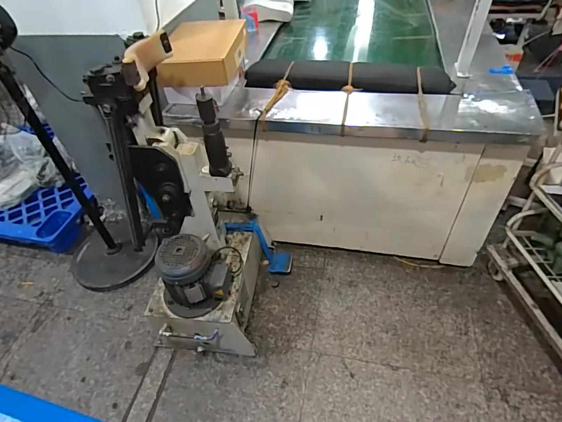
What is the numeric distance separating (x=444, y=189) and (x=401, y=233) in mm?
279

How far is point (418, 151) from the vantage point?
1172 mm

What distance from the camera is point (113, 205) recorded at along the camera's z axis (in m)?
1.786

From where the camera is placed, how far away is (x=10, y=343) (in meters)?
1.394

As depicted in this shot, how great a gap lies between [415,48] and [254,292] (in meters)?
1.253

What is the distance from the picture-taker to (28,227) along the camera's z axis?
5.504ft

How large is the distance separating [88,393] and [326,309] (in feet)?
3.018

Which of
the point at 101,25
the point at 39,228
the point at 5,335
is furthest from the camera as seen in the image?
the point at 39,228

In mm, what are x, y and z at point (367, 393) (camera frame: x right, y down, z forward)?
(293, 621, 1215)

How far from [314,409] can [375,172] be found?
2.756 feet

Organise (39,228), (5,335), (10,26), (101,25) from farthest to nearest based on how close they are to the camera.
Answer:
(39,228) > (5,335) > (101,25) > (10,26)

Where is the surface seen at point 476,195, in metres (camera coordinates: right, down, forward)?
(0.695, -0.055, 1.265)

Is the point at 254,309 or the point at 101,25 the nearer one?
the point at 101,25

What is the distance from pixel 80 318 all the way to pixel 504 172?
168.2 cm

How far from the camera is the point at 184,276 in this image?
3.517 feet

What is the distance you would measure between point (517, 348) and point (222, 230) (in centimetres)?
114.7

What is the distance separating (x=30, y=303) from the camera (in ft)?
4.938

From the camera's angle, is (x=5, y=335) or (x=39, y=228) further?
(x=39, y=228)

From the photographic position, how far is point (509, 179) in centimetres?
119.7

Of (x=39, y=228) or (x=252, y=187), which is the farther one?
(x=39, y=228)

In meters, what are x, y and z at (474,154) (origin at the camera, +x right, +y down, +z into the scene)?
(0.625, -0.182, 1.154)

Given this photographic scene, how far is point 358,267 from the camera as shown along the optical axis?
1.571 meters

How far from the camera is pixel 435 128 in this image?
108.8cm
